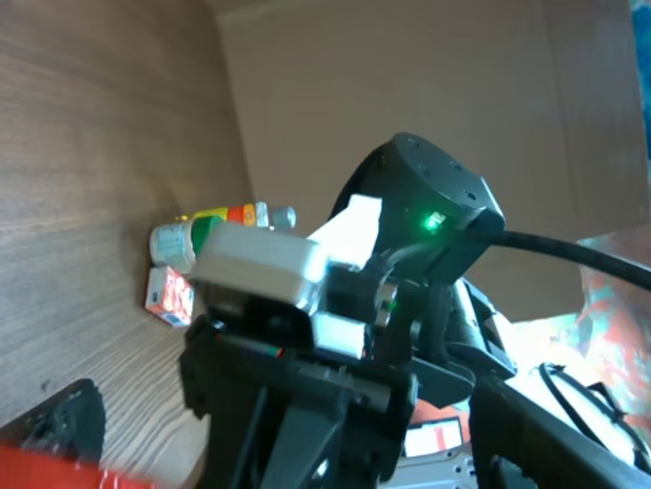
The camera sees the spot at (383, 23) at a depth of ninety-one centimetres.
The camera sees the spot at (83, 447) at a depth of eight centimetres.
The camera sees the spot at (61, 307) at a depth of thirty-six centimetres.
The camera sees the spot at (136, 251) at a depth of forty-nine centimetres.
